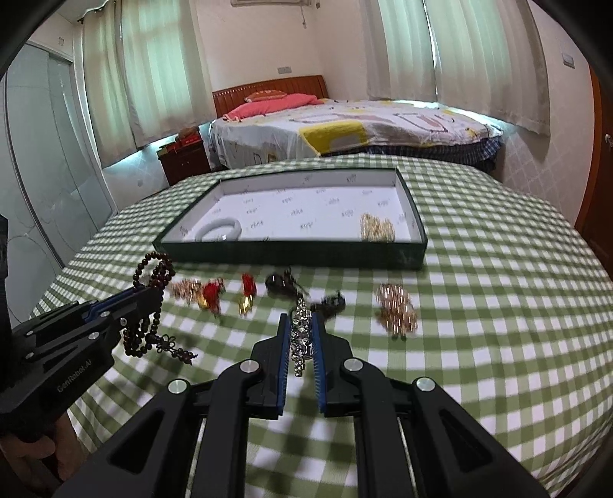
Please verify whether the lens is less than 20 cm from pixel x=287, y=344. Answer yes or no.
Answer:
Yes
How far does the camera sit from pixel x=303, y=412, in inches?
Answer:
5.2 in
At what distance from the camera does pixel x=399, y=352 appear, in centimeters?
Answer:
15.4 cm
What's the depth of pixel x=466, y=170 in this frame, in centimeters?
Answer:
45.4 cm
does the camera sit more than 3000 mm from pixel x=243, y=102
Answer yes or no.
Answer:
No
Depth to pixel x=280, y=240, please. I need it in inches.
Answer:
8.8 in
